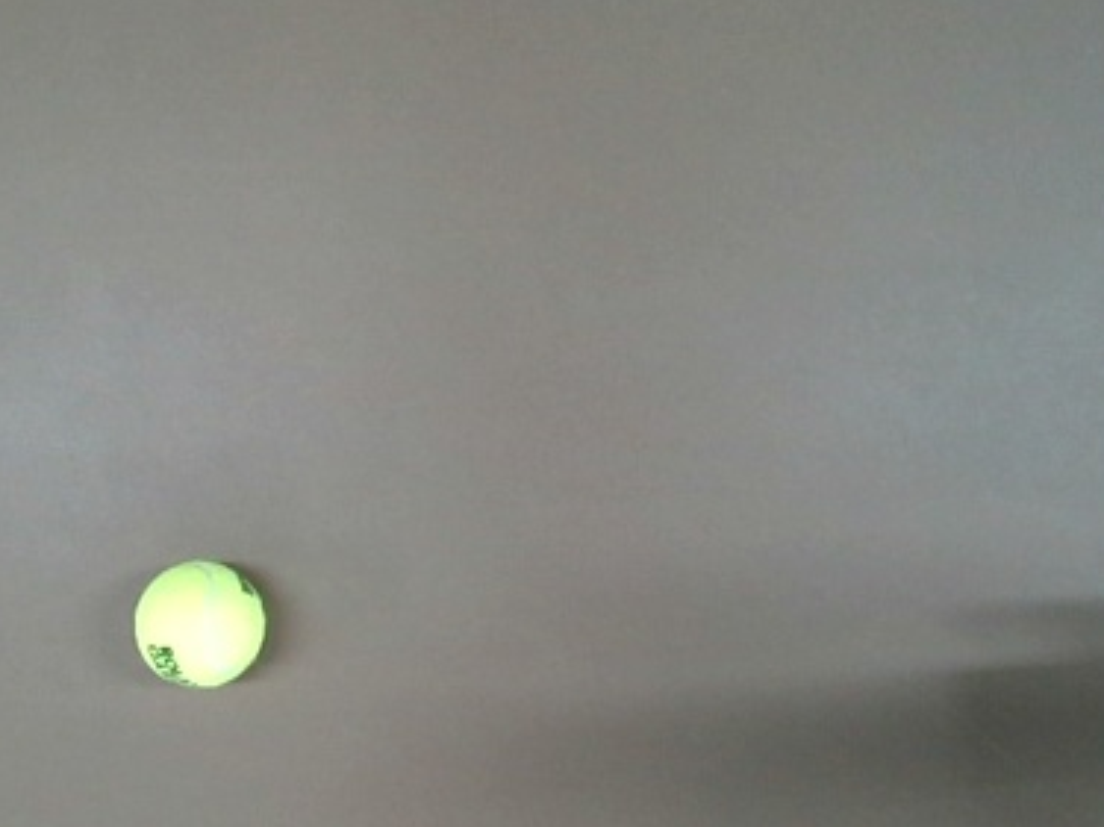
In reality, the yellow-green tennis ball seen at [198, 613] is 66mm wide.
